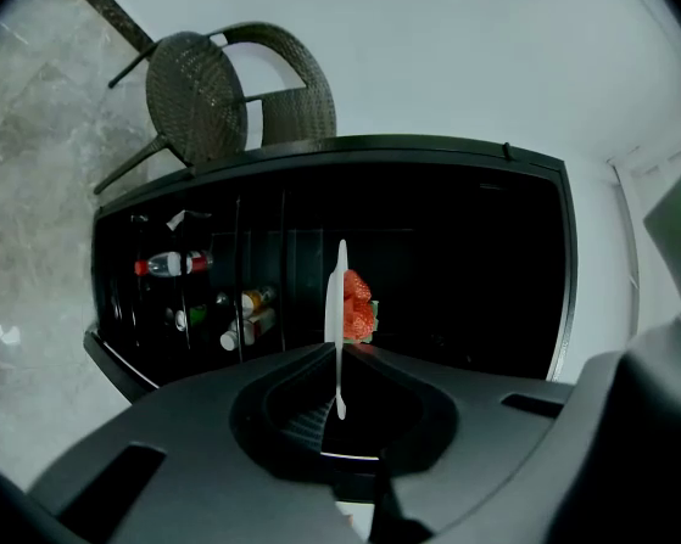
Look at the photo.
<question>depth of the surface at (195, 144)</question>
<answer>About 29.9 cm.</answer>
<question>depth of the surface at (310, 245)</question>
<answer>About 44.2 cm.</answer>
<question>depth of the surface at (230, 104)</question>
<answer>About 38.2 cm.</answer>
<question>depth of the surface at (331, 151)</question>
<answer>About 16.2 cm.</answer>
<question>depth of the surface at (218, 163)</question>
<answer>About 18.0 cm.</answer>
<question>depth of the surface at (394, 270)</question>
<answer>About 43.4 cm.</answer>
